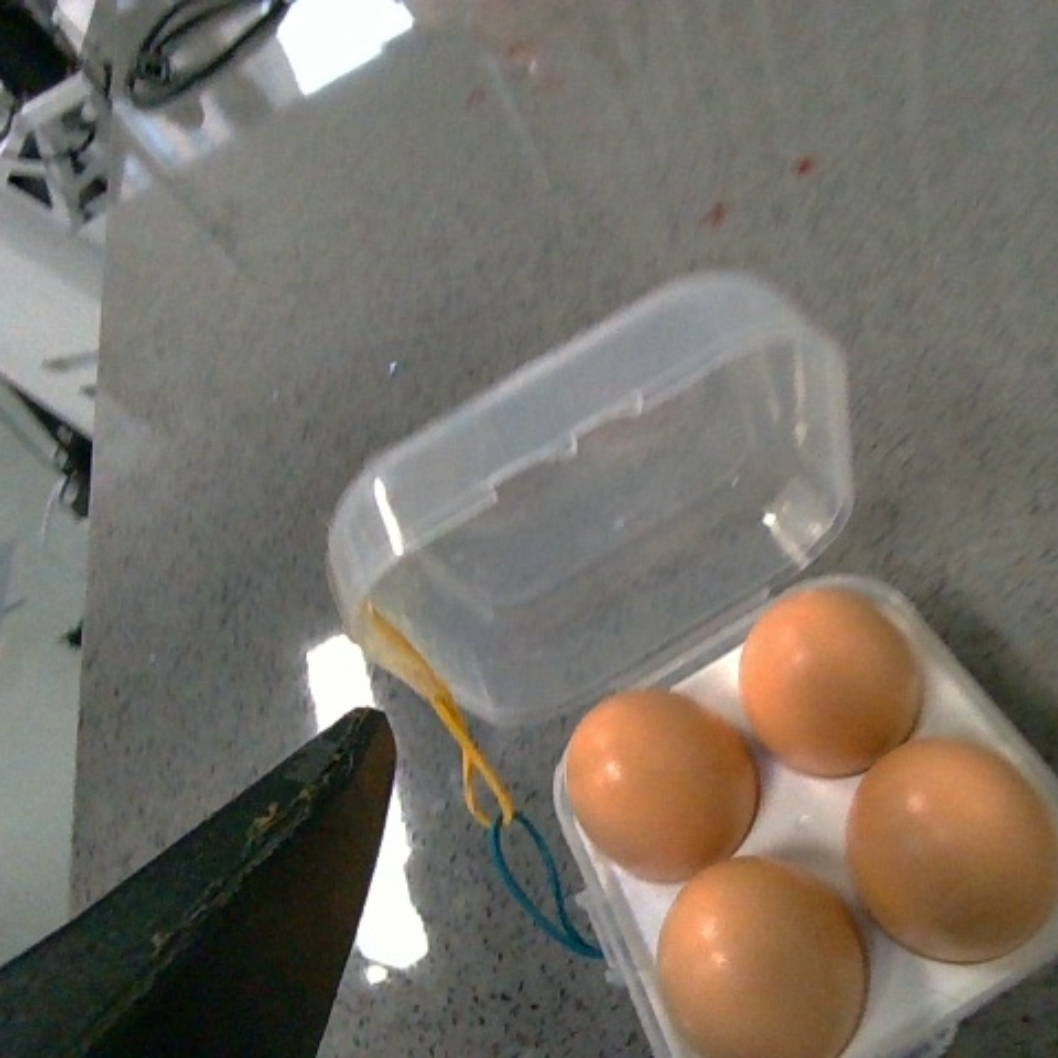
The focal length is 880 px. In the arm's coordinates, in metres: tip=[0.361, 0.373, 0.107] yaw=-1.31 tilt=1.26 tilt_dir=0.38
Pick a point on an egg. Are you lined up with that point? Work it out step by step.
Egg: at (763, 968)
Spot straight below the gripper: (856, 962)
Error right in the picture ≈ -0.015 m
Error up in the picture ≈ -0.003 m
Picture right, in the arm's axes = (cos(yaw), sin(yaw)) = (cos(-1.31), sin(-1.31)) = (0.258, -0.966)
Picture up, in the arm's axes = (-sin(yaw), cos(yaw)) = (0.966, 0.258)
Move = error right * picture right + error up * picture up = -0.015 * (0.258, -0.966) + (-0.003) * (0.966, 0.258) = (-0.007, 0.014) m
New position = tip + move = (0.361, 0.373) + (-0.007, 0.014) = (0.354, 0.387) m
Length of the move = sqrt((-0.007)^2 + 0.014^2) = 0.016 m
Lined up (within 0.02 m)? 0.016 < 0.02, so yes
